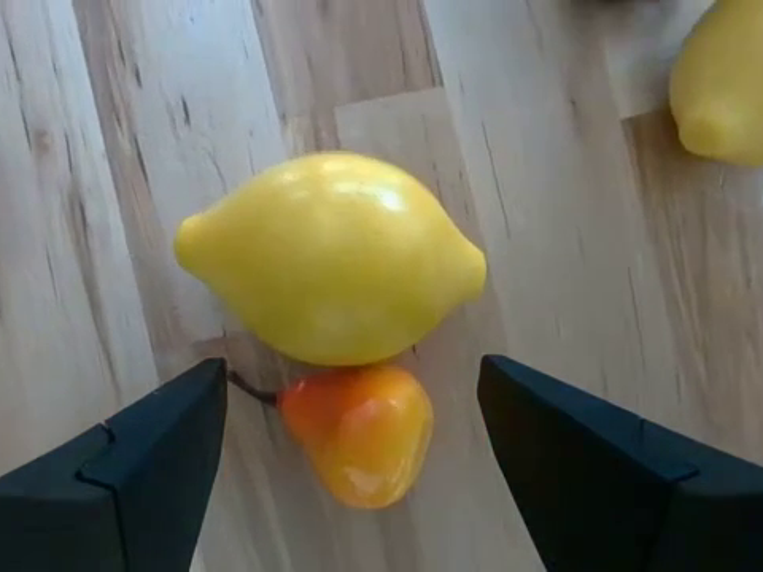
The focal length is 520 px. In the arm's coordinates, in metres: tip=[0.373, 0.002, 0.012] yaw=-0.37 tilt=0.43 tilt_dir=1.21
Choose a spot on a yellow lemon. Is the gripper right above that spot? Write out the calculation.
Yellow lemon: at (329, 259)
Going straight down, the gripper lands at: (363, 374)
Offset right in the image ≈ -0.008 m
Offset up in the image ≈ 0.023 m
Image right, in the arm's axes = (cos(yaw), sin(yaw)) = (cos(-0.37), sin(-0.37)) = (0.932, -0.362)
Image up, in the arm's axes = (-sin(yaw), cos(yaw)) = (0.362, 0.932)
Move = offset right × image right + offset up × image up = -0.008 × (0.932, -0.362) + 0.023 × (0.362, 0.932) = (0.001, 0.024) m
New position = tip + move = (0.373, 0.002) + (0.001, 0.024) = (0.374, 0.026) m
Distance to move = √(0.001² + 0.024²) = 0.024 m
Lined up (within 0.02 m)? 0.024 ≥ 0.02, so no
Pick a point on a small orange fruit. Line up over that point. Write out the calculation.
Small orange fruit: at (355, 429)
Going straight down, the gripper lands at: (363, 374)
Offset right in the image ≈ -0.002 m
Offset up in the image ≈ -0.011 m
Image right, in the arm's axes = (cos(yaw), sin(yaw)) = (cos(-0.37), sin(-0.37)) = (0.932, -0.362)
Image up, in the arm's axes = (-sin(yaw), cos(yaw)) = (0.362, 0.932)
Move = offset right × image right + offset up × image up = -0.002 × (0.932, -0.362) + (-0.011) × (0.362, 0.932) = (-0.006, -0.010) m
New position = tip + move = (0.373, 0.002) + (-0.006, -0.010) = (0.367, -0.008) m
Distance to move = √((-0.006)² + (-0.010)²) = 0.012 m
Lined up before the move (within 0.02 m)? 0.012 < 0.02, so yes
